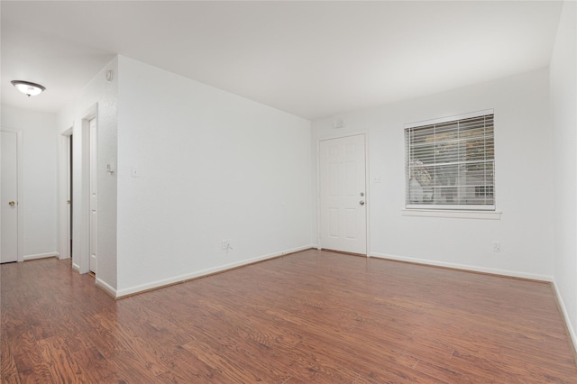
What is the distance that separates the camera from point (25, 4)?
2.21 metres

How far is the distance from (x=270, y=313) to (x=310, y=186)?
3423 millimetres

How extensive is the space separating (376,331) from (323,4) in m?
2.57

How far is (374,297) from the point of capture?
2965mm

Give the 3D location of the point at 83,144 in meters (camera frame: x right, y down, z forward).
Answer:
(-2.83, -0.65, 3.98)

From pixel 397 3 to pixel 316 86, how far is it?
175 centimetres

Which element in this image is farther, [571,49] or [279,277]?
[279,277]

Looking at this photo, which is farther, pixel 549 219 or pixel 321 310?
pixel 549 219

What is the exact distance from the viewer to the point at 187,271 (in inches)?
141

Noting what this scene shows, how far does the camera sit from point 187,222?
361 cm

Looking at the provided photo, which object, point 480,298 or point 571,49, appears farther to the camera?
point 480,298

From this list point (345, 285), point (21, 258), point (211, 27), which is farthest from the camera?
point (21, 258)

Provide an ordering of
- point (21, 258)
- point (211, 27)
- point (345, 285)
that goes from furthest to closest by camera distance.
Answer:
1. point (21, 258)
2. point (345, 285)
3. point (211, 27)

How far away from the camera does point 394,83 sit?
3.83 metres

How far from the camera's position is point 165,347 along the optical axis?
2020mm

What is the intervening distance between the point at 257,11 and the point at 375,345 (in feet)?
8.84

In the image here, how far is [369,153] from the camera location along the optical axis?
193 inches

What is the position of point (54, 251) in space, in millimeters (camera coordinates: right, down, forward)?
(-4113, 1054, 5062)

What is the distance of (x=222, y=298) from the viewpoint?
295 cm

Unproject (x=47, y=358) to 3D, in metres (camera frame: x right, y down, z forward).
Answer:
(-1.59, 1.10, 1.90)

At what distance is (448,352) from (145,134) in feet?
11.3

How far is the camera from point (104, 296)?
120 inches

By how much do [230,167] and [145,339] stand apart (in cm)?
251
